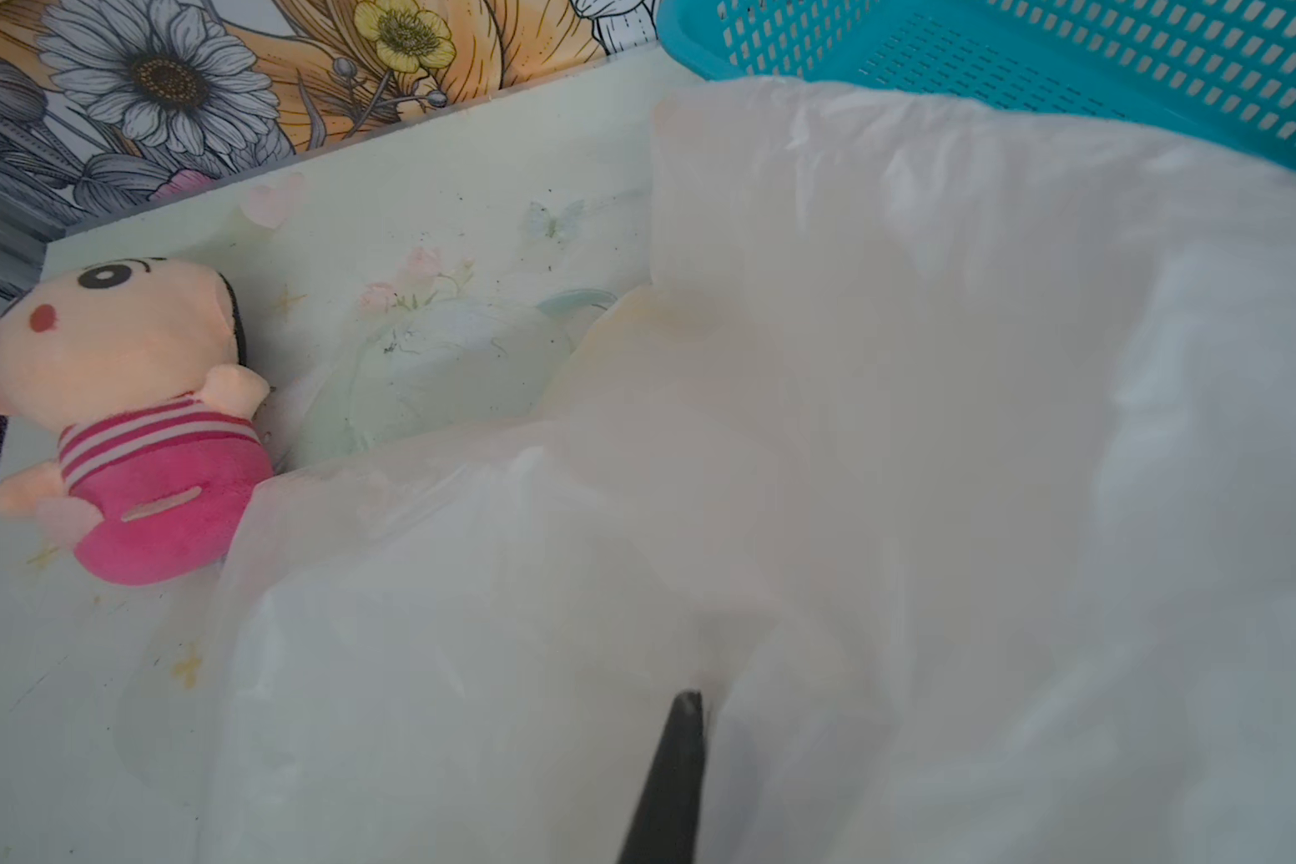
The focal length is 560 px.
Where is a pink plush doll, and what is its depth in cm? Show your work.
Position in the image: (115, 356)
Endpoints: (92, 267), (156, 581)
Span in pixels = sqrt((156 - 92)^2 + (581 - 267)^2) = 320 px
Actual span: about 16.4 cm
Distance from the camera = focal length * actual span / span in pixels = 560 * 16.4 / 320 = 28.7 cm
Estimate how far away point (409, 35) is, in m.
0.41
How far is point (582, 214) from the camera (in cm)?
39.4
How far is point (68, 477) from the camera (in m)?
0.29
